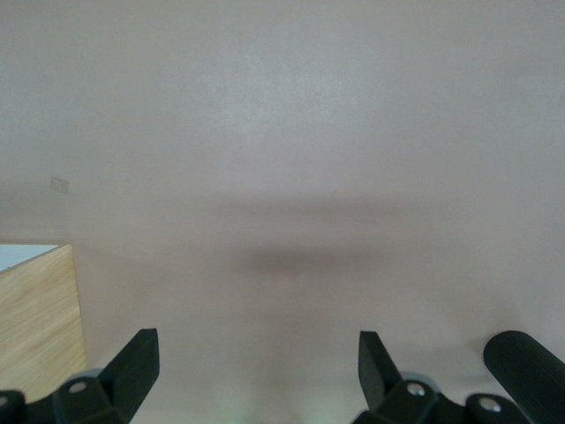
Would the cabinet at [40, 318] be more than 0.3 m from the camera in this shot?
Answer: yep
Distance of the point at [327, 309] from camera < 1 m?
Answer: yep
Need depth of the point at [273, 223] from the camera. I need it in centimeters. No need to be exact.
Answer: Roughly 57 cm.
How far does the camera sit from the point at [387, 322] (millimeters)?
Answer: 601 mm.
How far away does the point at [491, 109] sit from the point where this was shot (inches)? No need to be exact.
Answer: It's roughly 21 in from the lens.
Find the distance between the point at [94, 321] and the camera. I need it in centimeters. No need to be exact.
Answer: The camera is 62 cm from the point at [94, 321].
